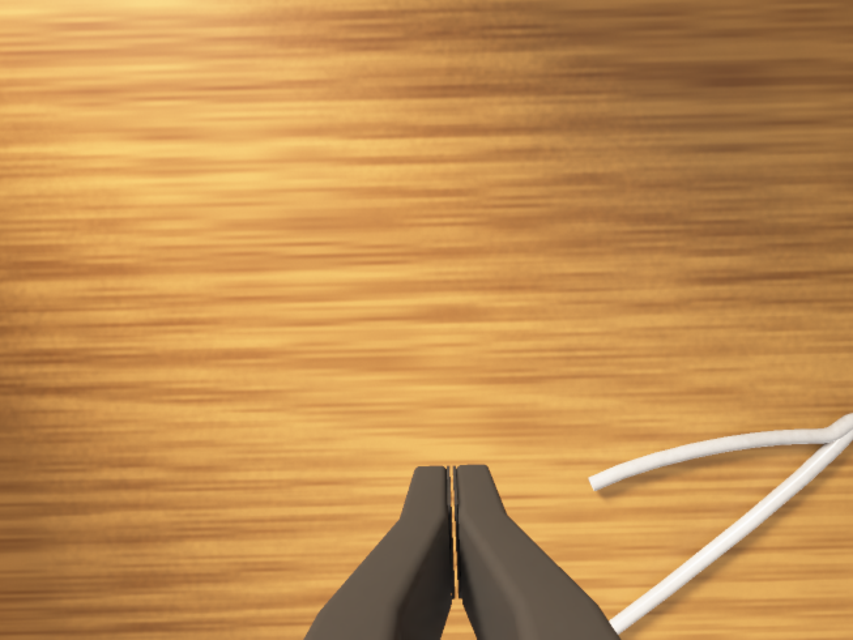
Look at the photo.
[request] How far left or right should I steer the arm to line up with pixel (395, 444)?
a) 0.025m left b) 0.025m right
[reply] a) 0.025m left
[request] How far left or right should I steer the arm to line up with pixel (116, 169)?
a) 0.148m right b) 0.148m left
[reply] b) 0.148m left
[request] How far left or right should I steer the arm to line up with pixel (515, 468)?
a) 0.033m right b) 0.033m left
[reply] a) 0.033m right
